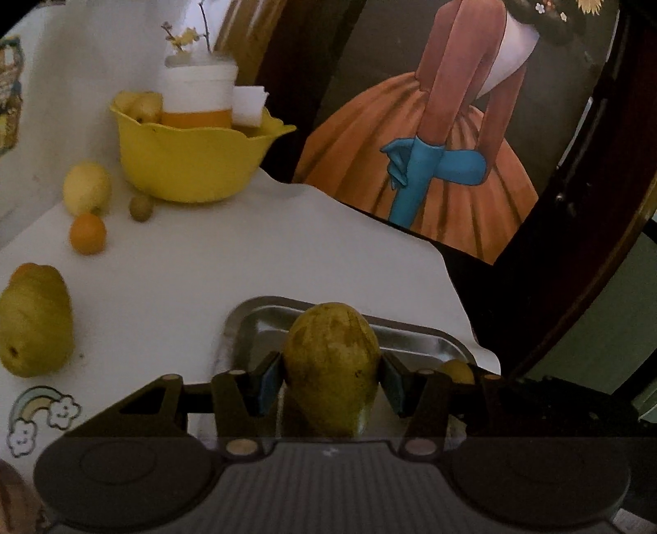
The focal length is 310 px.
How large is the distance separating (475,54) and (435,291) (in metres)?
0.54

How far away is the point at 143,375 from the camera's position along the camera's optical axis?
15.1cm

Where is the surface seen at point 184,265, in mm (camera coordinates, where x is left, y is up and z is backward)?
(122, 16, -234)

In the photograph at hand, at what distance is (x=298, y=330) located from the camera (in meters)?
0.14

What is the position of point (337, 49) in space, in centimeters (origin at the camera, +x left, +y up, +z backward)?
(-1.4, 46.9, -47.3)

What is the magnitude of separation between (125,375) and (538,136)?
85.5 cm

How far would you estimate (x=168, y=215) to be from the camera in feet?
0.90

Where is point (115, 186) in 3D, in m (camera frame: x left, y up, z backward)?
(0.248, 0.113, -0.273)

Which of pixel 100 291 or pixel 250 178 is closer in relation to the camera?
pixel 100 291

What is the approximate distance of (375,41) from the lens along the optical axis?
0.46m

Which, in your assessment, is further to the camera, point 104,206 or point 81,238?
point 104,206

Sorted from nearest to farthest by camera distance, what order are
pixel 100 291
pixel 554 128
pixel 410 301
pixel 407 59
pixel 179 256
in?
pixel 100 291, pixel 179 256, pixel 410 301, pixel 407 59, pixel 554 128

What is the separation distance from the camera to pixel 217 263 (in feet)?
0.83

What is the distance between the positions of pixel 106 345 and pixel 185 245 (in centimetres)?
12.5

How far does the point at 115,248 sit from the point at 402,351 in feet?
0.86

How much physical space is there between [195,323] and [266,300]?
55 mm

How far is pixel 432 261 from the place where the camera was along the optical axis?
0.42 m

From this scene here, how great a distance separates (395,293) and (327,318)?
0.621 ft

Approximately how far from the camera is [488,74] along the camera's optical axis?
476 mm

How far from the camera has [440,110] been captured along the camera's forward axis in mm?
543

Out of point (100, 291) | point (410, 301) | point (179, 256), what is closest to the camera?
point (100, 291)

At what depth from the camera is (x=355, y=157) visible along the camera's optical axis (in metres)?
0.62

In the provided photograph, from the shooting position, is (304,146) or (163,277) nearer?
(163,277)
